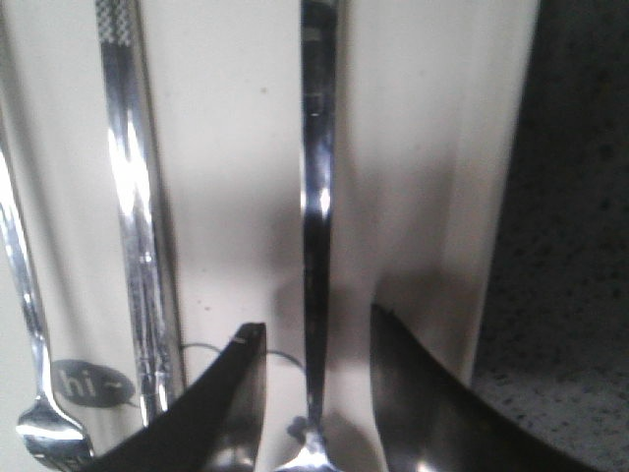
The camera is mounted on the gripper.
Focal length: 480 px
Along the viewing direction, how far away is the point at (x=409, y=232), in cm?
11.8 centimetres.

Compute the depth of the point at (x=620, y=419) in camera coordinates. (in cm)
12.7 centimetres.

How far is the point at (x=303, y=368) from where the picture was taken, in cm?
13.9 centimetres.

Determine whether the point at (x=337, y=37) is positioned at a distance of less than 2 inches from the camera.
Nope.

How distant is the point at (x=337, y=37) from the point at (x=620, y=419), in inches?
4.7 inches.

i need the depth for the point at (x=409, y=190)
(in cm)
11.4 centimetres.

